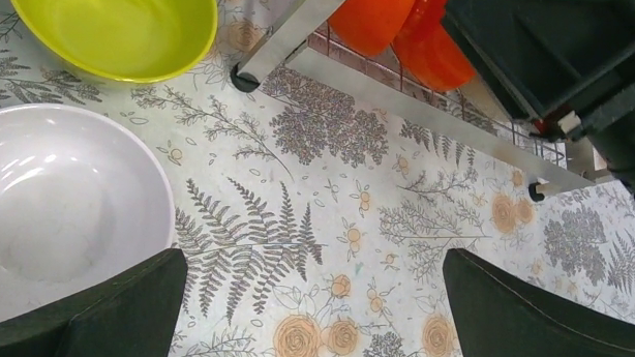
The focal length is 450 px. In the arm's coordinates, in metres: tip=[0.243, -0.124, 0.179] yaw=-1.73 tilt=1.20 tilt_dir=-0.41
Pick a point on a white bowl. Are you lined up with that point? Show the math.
White bowl: pixel (39, 211)
Spot straight below the gripper: (174, 280)
Error right in the picture ≈ -0.080 m
Error up in the picture ≈ 0.033 m
Picture right, in the arm's axes = (cos(yaw), sin(yaw)) = (cos(-1.73), sin(-1.73)) = (-0.159, -0.987)
Picture up, in the arm's axes = (-sin(yaw), cos(yaw)) = (0.987, -0.159)
Move = error right × picture right + error up × picture up = -0.080 × (-0.159, -0.987) + 0.033 × (0.987, -0.159) = (0.045, 0.074) m
Target = tip + move = (0.243, -0.124) + (0.045, 0.074) = (0.288, -0.050) m
Length of the move = √(0.045² + 0.074²) = 0.087 m
Lined up (within 0.02 m)? 0.087 ≥ 0.02, so no
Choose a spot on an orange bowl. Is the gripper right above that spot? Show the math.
Orange bowl: pixel (368, 18)
Spot straight below the gripper: (174, 280)
Error right in the picture ≈ 0.088 m
Error up in the picture ≈ 0.174 m
Picture right, in the arm's axes = (cos(yaw), sin(yaw)) = (cos(-1.73), sin(-1.73)) = (-0.159, -0.987)
Picture up, in the arm's axes = (-sin(yaw), cos(yaw)) = (0.987, -0.159)
Move = error right × picture right + error up × picture up = 0.088 × (-0.159, -0.987) + 0.174 × (0.987, -0.159) = (0.158, -0.115) m
Target = tip + move = (0.243, -0.124) + (0.158, -0.115) = (0.401, -0.239) m
Length of the move = √(0.158² + (-0.115)²) = 0.195 m
Lined up (within 0.02 m)? 0.195 ≥ 0.02, so no
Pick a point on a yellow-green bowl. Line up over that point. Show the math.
Yellow-green bowl: pixel (113, 0)
Spot straight below the gripper: (174, 280)
Error right in the picture ≈ -0.060 m
Error up in the picture ≈ 0.177 m
Picture right, in the arm's axes = (cos(yaw), sin(yaw)) = (cos(-1.73), sin(-1.73)) = (-0.159, -0.987)
Picture up, in the arm's axes = (-sin(yaw), cos(yaw)) = (0.987, -0.159)
Move = error right × picture right + error up × picture up = -0.060 × (-0.159, -0.987) + 0.177 × (0.987, -0.159) = (0.184, 0.031) m
Target = tip + move = (0.243, -0.124) + (0.184, 0.031) = (0.427, -0.093) m
Length of the move = √(0.184² + 0.031²) = 0.187 m
Lined up already (within 0.02 m)? 0.187 ≥ 0.02, so no
